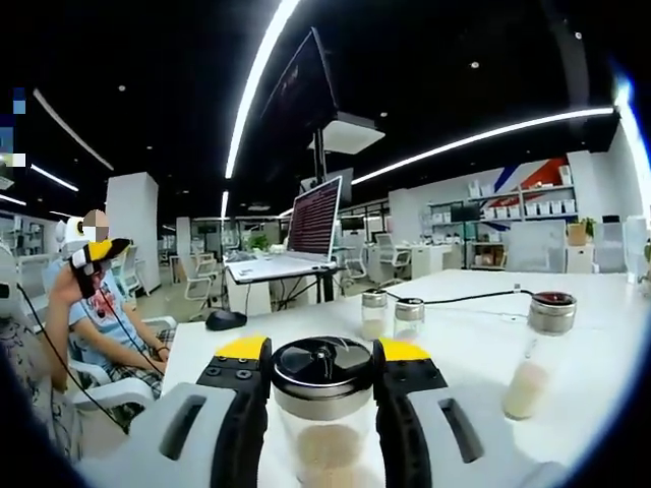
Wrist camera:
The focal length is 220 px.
The distance between the lens and the white table near (478,336) is 1 foot.
The distance between the lens and the spot at pixel (343,123) is 9 feet.
The distance between the lens and the spot at pixel (205,88) is 6 feet.
The distance between the lens and the spot at pixel (382,212) is 18 feet.
The distance between the lens and the spot at pixel (416,216) is 17 feet.
The distance between the lens and the spot at pixel (274,236) is 16 feet.
The distance from the camera to the spot at pixel (457,281) is 2 feet.
